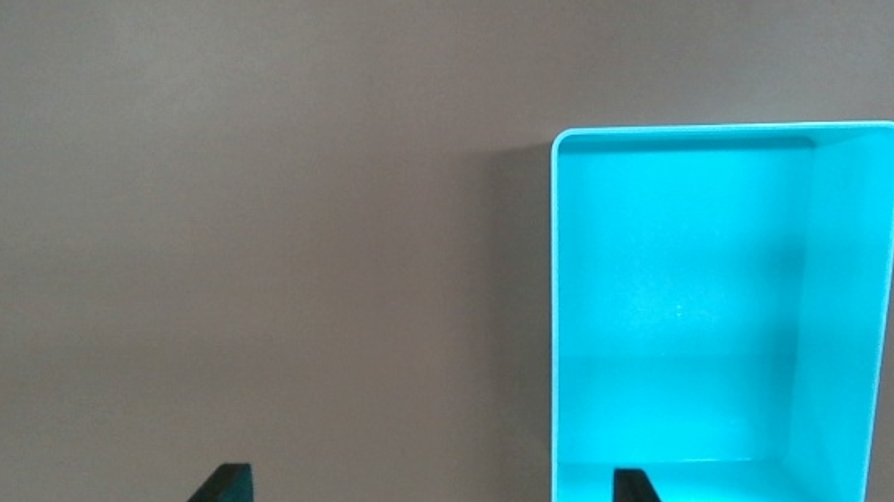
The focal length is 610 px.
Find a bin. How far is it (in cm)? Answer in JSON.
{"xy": [722, 333], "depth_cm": 54.4}
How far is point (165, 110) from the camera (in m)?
0.512
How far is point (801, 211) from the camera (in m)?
0.520
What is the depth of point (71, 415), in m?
0.573
